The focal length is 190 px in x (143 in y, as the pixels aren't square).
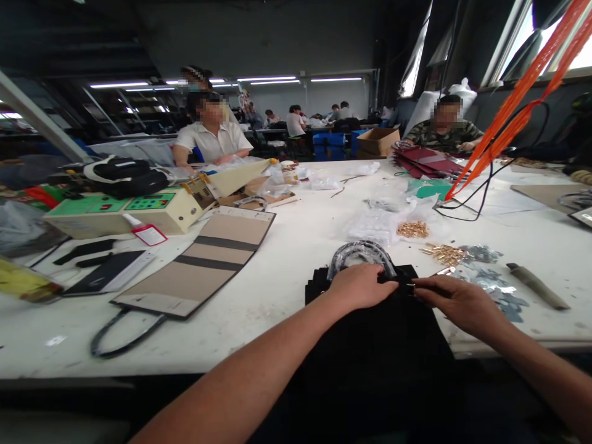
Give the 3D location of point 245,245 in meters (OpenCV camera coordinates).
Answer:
(-0.160, 0.106, 0.685)

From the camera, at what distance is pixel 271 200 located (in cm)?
89.5

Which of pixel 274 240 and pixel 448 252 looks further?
pixel 274 240

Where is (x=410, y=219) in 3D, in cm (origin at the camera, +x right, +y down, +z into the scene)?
(42.5, -1.2, 66.2)

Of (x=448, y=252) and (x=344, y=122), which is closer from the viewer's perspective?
(x=448, y=252)

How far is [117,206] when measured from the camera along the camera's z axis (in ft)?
2.696

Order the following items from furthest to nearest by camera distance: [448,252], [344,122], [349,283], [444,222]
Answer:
[344,122] → [444,222] → [448,252] → [349,283]

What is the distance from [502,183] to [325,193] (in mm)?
1002

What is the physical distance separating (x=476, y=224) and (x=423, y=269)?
38.8 cm

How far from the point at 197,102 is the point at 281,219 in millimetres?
1367

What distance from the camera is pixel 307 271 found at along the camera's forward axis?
551 mm

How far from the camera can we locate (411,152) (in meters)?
1.166

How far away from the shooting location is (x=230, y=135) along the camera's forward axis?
1868 mm

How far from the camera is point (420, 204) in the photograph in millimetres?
642

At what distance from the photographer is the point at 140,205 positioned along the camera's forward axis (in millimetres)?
805

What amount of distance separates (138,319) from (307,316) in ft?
1.538

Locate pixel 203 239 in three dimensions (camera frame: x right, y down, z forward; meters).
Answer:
(-0.306, 0.081, 0.740)

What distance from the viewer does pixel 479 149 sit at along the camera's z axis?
0.429 m

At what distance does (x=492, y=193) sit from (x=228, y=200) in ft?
4.272

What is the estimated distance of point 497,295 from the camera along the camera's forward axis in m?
0.358

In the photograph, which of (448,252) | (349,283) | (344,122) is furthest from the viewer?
(344,122)

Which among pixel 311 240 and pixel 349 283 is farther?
pixel 311 240

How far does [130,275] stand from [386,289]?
68.0cm
